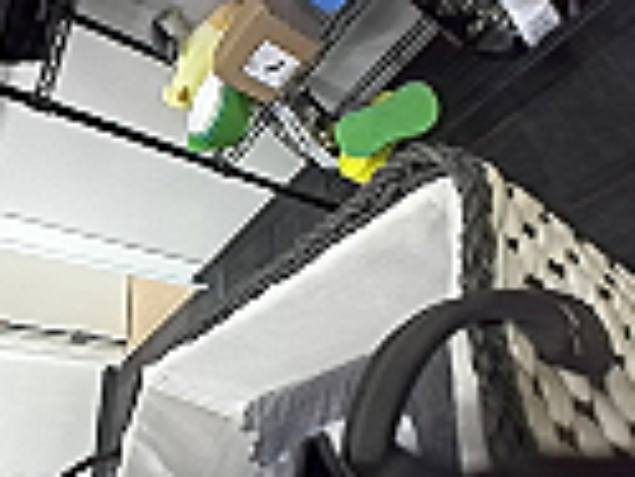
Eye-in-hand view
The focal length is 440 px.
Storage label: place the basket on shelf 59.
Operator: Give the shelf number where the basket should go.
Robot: Shelf 59
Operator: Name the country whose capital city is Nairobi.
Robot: Nairobi is the capital of Kenya.
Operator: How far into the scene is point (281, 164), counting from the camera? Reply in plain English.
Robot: The camera is separated from point (281, 164) by 1.65 m.
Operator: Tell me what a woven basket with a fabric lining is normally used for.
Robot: It is normally used for storing or carrying things such as laundry.
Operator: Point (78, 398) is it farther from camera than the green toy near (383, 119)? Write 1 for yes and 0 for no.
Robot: 1
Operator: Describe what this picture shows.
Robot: A tilted, blurry view shows a woven basket with a white lining and dark rim, next to wire shelving holding a cardboard box and some green and yellow items.
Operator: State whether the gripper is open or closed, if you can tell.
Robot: Can't tell from this view
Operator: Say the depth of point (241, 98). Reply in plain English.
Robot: The scene depth at point (241, 98) is 0.95 m.
